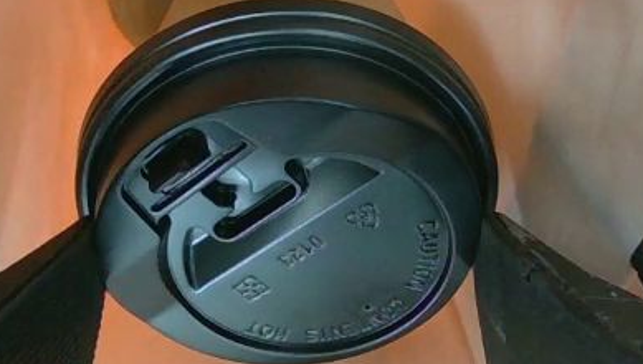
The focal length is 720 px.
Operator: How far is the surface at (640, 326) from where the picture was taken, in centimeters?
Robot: roughly 9 centimeters
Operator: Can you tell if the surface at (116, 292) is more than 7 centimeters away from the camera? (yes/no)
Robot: yes
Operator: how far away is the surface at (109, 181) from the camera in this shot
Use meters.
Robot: roughly 0.13 meters
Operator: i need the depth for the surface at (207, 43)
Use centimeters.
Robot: roughly 13 centimeters
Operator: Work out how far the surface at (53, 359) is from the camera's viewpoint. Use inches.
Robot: roughly 4 inches
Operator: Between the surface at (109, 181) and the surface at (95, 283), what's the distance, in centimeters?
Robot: roughly 2 centimeters
